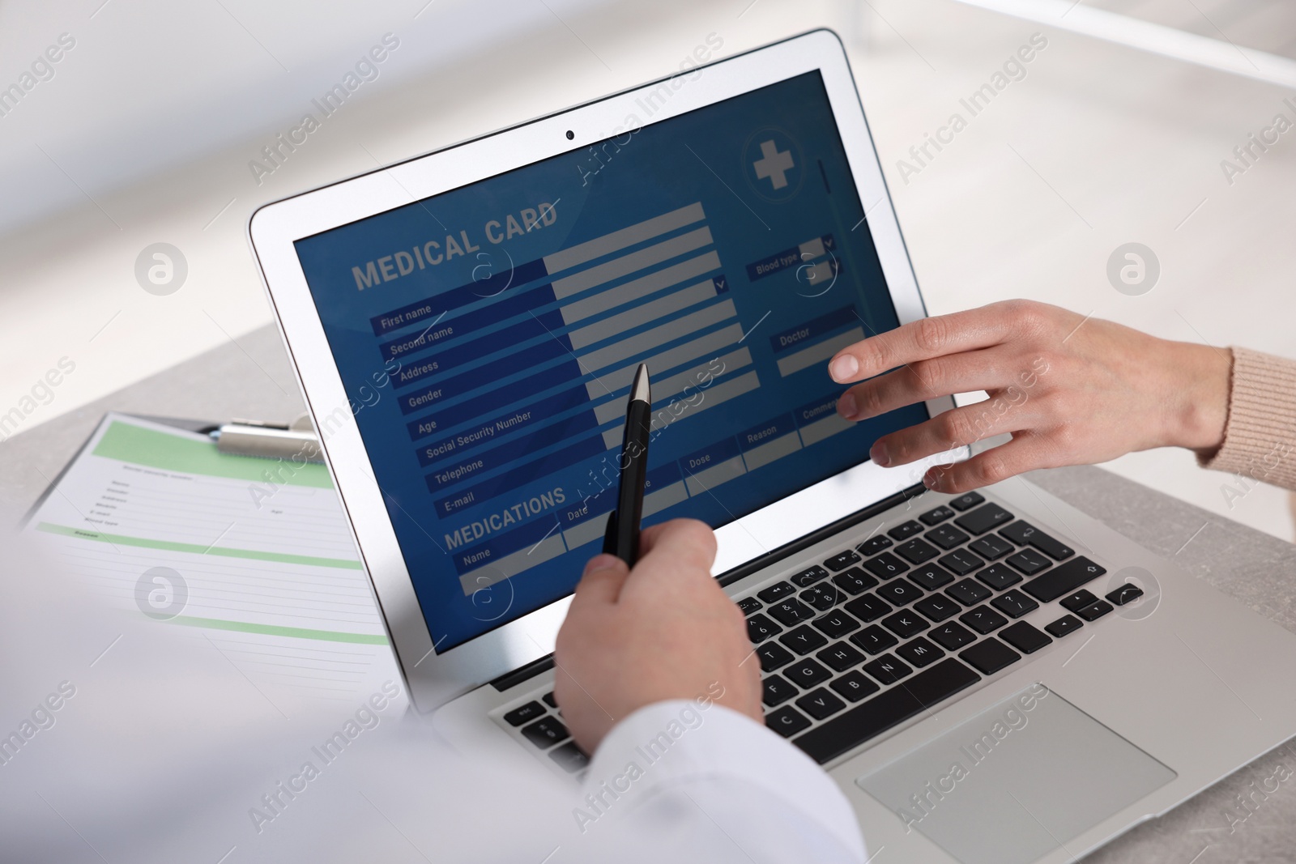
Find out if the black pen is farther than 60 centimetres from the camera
no
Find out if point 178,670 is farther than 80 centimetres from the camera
no
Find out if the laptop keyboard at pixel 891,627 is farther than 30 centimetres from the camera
yes
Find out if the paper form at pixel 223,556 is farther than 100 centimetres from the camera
no
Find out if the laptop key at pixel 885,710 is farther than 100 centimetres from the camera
no
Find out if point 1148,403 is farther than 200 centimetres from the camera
no
